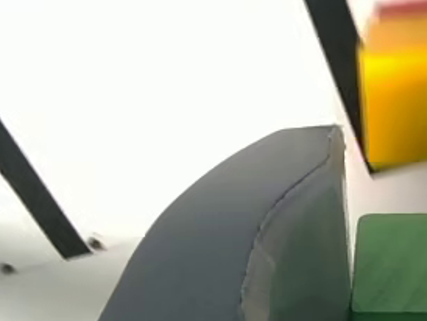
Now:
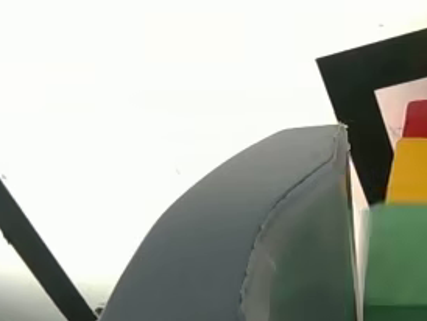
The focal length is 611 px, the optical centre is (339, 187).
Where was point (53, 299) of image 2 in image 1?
[47, 235]
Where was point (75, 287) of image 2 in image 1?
[69, 220]
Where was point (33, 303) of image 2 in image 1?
[27, 243]
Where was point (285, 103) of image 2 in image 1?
[263, 13]
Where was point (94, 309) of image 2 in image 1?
[87, 242]
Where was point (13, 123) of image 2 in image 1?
[6, 52]
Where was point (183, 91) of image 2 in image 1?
[168, 7]
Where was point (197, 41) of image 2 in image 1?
out of view
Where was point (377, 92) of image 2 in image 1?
out of view
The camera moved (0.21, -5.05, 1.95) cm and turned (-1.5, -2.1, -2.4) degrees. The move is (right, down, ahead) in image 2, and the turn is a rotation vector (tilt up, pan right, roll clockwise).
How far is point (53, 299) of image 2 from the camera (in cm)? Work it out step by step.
In image 1: (47, 235)
Lens distortion: small
Without the rotation = (47, 235) rotated by (1.5, 2.1, 2.4) degrees = (73, 207)
Parallax in y = 207 - 299 = -92 px
Pixels from centre = 207 - 187 = 20 px
Depth = (focal length * move down - pixels from centre * move ahead) / parallax = (611 * (-5.05) - 20 * 1.95) / (-92) = (-3085.55 - 39) / (-92) = -3124.55 / (-92) = 34.0 cm
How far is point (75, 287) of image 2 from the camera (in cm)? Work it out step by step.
In image 1: (69, 220)
Lens distortion: small
Without the rotation = (69, 220) rotated by (1.5, 2.1, 2.4) degrees = (95, 193)
Parallax in y = 193 - 287 = -94 px
Pixels from centre = 193 - 187 = 6 px
Depth = (focal length * move down - pixels from centre * move ahead) / parallax = (611 * (-5.05) - 6 * 1.95) / (-94) = (-3085.55 - 11.7) / (-94) = -3097.25 / (-94) = 32.9 cm
